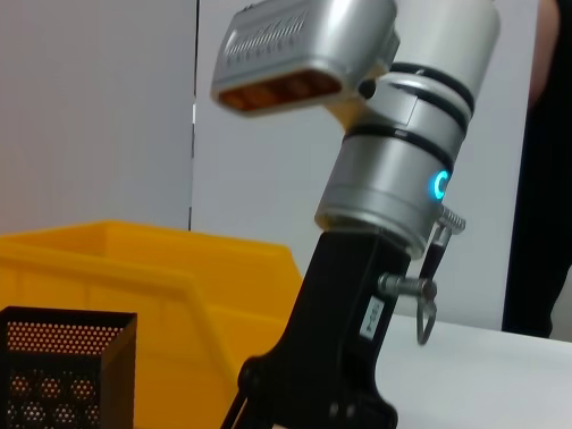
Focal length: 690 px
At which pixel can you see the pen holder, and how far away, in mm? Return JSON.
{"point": [35, 406], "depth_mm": 316}
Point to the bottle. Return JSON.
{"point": null}
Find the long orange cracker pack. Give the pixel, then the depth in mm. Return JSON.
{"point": null, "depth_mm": null}
